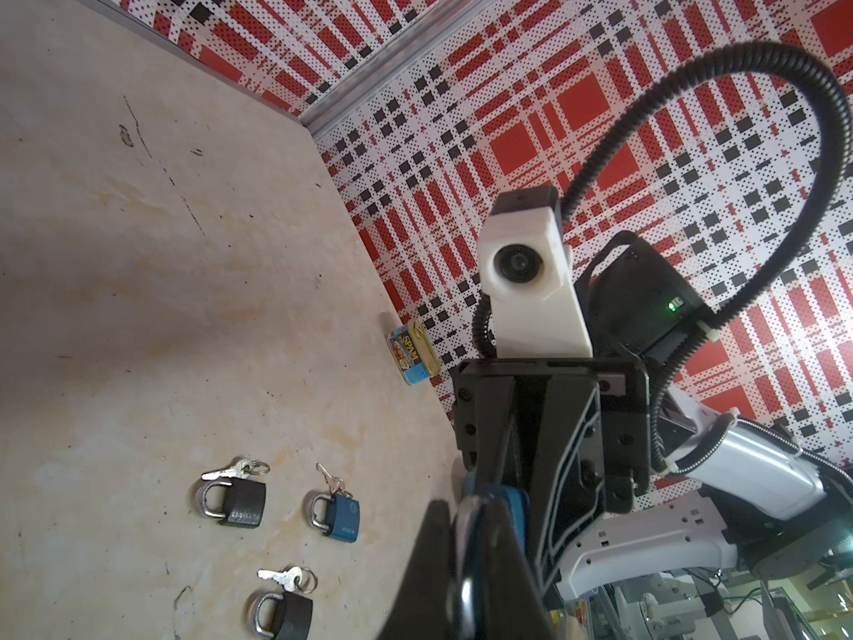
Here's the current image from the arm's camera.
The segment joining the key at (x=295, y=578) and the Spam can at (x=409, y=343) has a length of 35 cm.
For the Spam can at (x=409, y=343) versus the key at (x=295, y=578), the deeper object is the Spam can.
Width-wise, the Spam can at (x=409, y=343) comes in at 7 cm.
